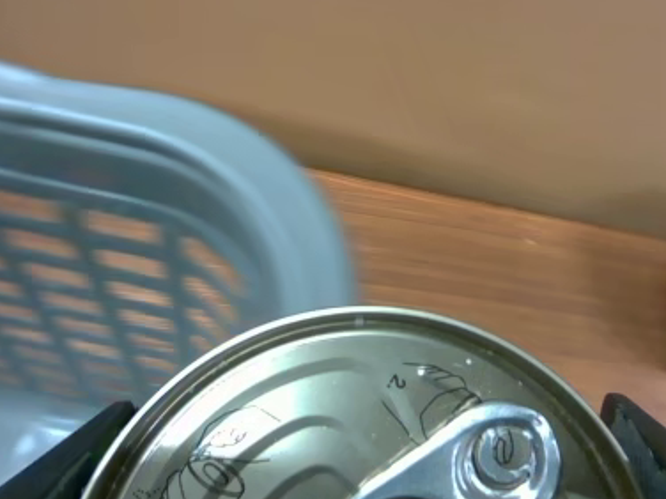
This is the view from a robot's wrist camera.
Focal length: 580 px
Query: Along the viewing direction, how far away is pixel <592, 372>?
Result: About 44.1cm from the camera.
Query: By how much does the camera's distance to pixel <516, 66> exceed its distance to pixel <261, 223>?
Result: About 25.2cm further away.
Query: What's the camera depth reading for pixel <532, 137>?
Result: I'd say 46.1cm.
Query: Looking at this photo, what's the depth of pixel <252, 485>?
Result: Approximately 7.9cm.
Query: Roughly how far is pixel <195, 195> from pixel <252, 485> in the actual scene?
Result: Just about 10.8cm.
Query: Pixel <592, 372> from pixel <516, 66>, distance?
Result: Estimated: 24.4cm.
